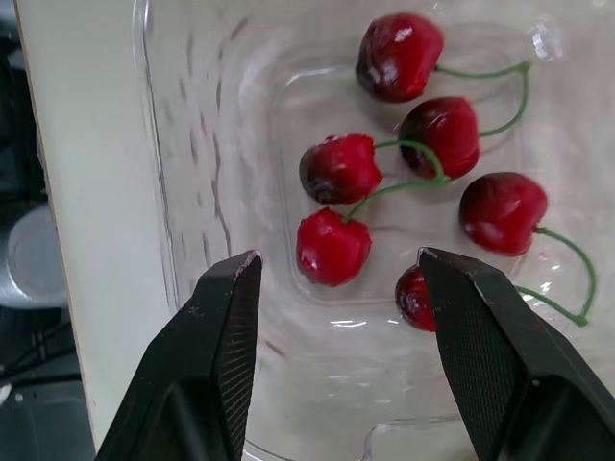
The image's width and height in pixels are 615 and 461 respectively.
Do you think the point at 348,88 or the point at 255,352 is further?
the point at 348,88

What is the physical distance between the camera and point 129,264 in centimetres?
17.1

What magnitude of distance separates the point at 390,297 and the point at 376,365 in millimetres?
33

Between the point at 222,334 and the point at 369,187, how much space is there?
9.1 cm

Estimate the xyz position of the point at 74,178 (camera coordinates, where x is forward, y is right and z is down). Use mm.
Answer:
(169, -106, -25)

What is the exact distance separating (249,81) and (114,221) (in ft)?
0.283

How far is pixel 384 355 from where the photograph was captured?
0.165 m

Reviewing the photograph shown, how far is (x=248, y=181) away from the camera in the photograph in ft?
0.532

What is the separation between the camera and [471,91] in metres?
0.150

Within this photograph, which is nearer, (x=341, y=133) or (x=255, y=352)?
(x=255, y=352)

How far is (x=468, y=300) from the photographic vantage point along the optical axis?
0.239ft

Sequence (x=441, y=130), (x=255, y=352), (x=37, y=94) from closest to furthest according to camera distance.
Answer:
(x=255, y=352), (x=441, y=130), (x=37, y=94)

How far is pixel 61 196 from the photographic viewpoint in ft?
0.559

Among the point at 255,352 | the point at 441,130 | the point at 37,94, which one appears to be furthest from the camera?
the point at 37,94

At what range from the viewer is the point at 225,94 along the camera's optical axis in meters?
0.158

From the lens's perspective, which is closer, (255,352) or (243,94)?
(255,352)

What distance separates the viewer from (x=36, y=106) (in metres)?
0.167

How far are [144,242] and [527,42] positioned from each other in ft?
0.585

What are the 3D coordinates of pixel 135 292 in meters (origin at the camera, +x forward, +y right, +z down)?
(0.172, -0.080, 0.027)

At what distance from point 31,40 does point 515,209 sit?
210 mm

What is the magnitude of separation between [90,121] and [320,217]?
0.363 ft

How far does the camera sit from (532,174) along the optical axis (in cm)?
15.0

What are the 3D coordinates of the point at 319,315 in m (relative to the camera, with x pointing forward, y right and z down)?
(0.161, 0.004, 0.035)
